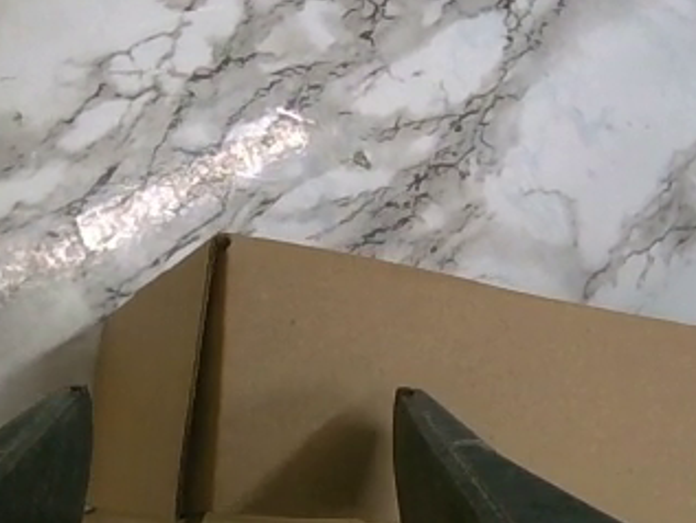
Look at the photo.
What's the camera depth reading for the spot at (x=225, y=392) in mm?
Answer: The spot at (x=225, y=392) sits about 144 mm away.
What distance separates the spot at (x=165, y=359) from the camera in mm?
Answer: Close to 165 mm.
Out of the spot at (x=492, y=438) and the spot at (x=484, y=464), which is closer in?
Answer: Should be the spot at (x=484, y=464).
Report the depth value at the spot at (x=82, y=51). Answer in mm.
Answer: The depth is 240 mm.
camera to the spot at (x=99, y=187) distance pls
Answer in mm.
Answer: The depth is 236 mm.
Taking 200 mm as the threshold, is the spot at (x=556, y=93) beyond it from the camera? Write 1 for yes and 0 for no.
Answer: 1
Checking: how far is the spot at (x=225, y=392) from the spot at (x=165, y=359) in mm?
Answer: The distance is about 25 mm.
